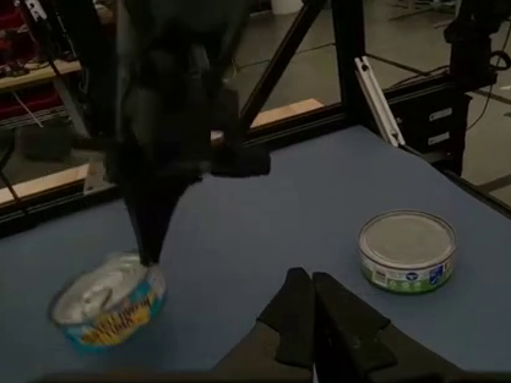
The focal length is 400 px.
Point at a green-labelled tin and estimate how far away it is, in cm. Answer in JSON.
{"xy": [408, 237], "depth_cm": 35.6}
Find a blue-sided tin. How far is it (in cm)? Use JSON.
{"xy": [112, 300], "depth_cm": 29.3}
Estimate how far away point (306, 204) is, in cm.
49.1
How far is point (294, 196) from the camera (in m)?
0.513
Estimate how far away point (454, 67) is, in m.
0.710
